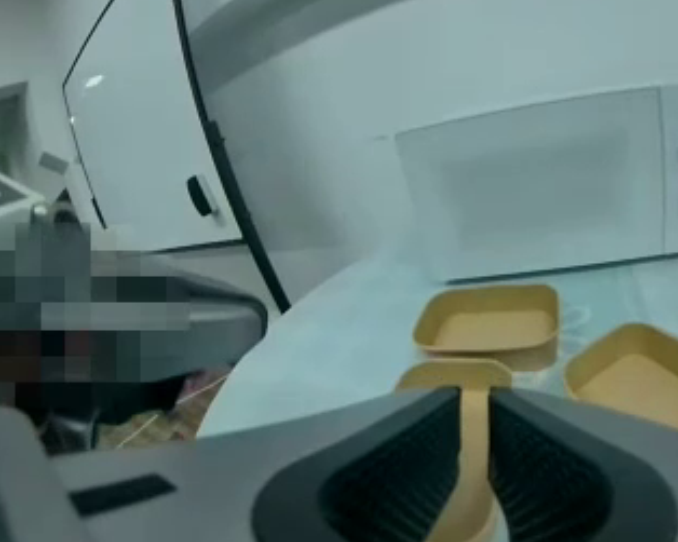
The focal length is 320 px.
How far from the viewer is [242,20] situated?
94.0cm

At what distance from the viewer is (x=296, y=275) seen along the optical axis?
140.0 centimetres

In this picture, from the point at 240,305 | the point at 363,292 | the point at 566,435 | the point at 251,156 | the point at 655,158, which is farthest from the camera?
the point at 251,156

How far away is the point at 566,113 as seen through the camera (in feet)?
0.950

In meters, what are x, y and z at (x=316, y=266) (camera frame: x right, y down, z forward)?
(-0.086, -0.016, 1.304)

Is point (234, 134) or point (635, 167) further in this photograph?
point (234, 134)

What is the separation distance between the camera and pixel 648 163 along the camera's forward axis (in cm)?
25.9

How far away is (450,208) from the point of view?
1.416 ft

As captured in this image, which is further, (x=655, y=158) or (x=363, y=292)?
(x=363, y=292)

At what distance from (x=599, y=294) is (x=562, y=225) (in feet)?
0.353

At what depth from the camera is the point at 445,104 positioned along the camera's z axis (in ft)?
2.373

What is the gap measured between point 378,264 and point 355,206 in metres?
0.410

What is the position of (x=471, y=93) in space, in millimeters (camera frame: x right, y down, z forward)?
(291, -429, 670)

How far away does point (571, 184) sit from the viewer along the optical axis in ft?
1.073

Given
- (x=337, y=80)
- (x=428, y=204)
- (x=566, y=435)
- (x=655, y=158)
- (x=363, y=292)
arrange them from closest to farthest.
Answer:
(x=566, y=435) < (x=655, y=158) < (x=428, y=204) < (x=363, y=292) < (x=337, y=80)

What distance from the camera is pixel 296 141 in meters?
1.069

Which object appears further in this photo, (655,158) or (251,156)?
(251,156)

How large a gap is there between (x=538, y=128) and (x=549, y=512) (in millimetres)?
395

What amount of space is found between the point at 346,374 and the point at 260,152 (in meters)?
0.988

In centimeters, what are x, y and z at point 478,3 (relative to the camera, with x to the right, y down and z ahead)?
(26.3, -61.6, 55.7)

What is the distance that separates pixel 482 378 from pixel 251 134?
3.801ft

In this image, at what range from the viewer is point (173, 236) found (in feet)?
3.877

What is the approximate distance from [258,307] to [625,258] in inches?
17.80
